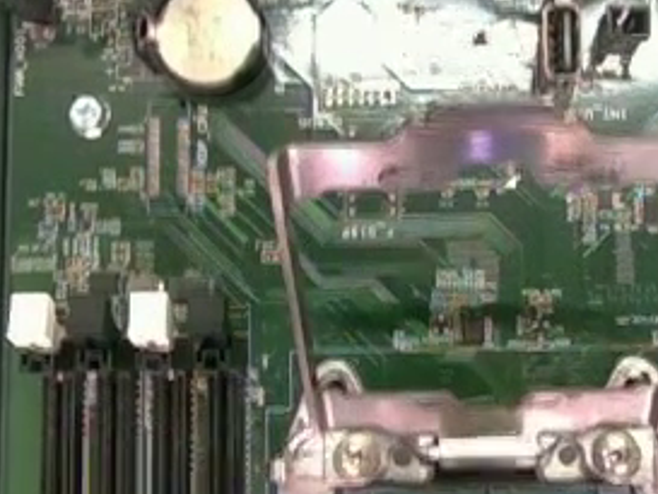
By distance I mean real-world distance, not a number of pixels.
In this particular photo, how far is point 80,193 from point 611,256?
0.330ft

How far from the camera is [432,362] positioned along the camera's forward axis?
0.575ft

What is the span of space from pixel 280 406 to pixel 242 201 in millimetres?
39

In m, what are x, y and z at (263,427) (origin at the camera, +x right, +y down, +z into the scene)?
(-0.012, 0.033, 0.177)

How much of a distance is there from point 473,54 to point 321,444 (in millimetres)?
78

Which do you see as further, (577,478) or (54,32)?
(54,32)

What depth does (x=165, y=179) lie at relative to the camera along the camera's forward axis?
186 millimetres

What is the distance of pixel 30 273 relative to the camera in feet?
0.614

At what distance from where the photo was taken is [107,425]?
0.179 meters

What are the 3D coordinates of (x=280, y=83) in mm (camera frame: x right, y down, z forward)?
(-9, -31, 186)

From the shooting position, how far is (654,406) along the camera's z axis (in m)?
0.168

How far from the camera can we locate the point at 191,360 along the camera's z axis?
176mm

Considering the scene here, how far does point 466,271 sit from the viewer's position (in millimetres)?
177

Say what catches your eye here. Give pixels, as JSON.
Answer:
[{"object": "cpu cover", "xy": [490, 153]}]

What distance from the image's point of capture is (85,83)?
7.50 inches

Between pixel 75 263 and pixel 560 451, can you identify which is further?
pixel 75 263

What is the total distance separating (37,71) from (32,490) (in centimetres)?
7.9
